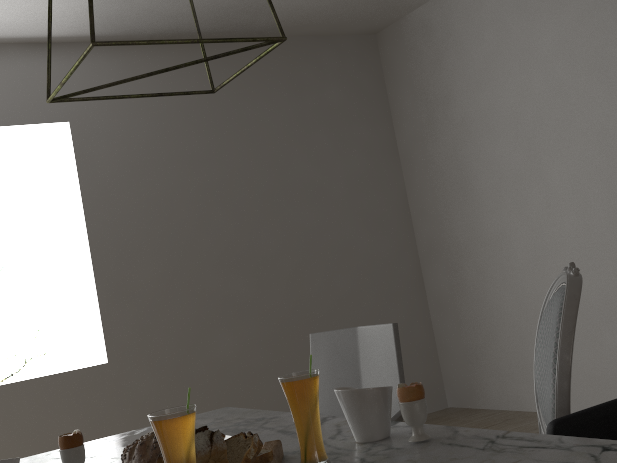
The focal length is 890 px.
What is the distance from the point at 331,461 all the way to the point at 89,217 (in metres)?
3.30

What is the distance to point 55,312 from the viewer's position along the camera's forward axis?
15.9 feet

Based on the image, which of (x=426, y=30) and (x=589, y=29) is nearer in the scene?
(x=589, y=29)

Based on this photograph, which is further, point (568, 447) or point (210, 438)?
point (210, 438)

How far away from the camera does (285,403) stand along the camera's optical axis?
16.3 ft

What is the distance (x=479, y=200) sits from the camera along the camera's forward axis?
4932 millimetres

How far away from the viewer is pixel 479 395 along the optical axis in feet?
17.0

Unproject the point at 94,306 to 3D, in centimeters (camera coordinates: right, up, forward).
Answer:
(-111, -39, 463)

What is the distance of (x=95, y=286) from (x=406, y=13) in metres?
2.40

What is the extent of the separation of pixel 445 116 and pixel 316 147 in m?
0.78

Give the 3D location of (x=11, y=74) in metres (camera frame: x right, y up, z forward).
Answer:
(-1.51, 0.80, 4.52)

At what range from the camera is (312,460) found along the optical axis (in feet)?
4.77

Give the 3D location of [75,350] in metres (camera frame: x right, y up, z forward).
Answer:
(-1.27, -0.65, 4.88)

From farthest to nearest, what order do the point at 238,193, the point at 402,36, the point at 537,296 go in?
1. the point at 402,36
2. the point at 238,193
3. the point at 537,296

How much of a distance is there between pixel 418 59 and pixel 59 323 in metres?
2.55

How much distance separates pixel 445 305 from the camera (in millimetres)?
5340

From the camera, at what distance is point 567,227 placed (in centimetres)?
437

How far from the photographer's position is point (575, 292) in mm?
1807

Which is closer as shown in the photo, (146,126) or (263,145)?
(146,126)

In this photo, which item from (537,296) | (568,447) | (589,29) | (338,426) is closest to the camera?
(568,447)

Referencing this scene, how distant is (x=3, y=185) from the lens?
15.8 ft

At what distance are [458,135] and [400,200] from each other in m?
0.67

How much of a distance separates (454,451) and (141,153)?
3606 millimetres
